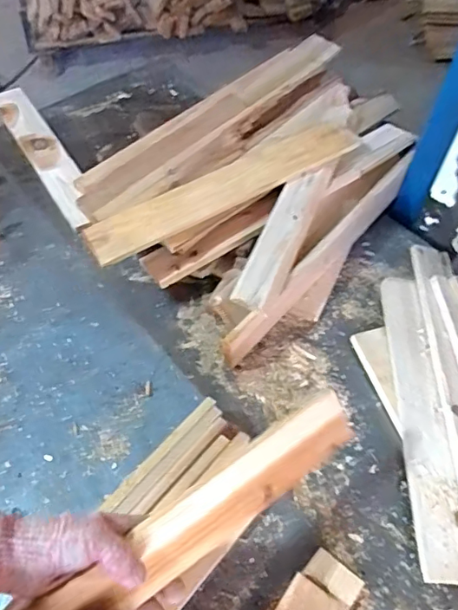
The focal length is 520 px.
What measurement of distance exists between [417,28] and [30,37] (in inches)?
61.84

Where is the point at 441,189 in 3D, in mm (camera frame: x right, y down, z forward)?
(326, -175, 855)

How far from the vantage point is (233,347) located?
70.6 centimetres

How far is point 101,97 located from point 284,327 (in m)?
0.674

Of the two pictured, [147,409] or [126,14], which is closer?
[147,409]

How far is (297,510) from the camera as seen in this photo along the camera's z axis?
63.1 centimetres

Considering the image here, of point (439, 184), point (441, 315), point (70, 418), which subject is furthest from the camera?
point (439, 184)

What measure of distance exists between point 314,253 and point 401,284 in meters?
0.139

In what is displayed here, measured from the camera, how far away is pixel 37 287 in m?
0.834

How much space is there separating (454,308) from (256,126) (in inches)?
16.84

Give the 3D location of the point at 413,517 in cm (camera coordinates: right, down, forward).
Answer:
(21.8, 25.3, 61.7)

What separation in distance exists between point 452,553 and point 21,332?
649 mm

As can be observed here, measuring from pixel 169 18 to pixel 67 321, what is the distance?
1707 mm

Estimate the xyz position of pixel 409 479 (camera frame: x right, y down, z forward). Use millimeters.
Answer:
(222, 216, 644)

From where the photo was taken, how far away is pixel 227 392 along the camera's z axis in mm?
740

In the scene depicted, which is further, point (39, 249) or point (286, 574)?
point (39, 249)

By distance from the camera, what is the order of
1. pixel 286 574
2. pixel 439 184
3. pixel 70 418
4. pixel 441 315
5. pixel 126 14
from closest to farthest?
pixel 286 574
pixel 70 418
pixel 441 315
pixel 439 184
pixel 126 14

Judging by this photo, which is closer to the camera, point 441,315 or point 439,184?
point 441,315

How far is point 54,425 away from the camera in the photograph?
0.693 metres

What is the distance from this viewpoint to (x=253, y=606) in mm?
565

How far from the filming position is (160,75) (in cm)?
116.6

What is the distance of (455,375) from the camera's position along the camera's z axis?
0.719m

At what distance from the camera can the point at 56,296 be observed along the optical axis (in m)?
0.816
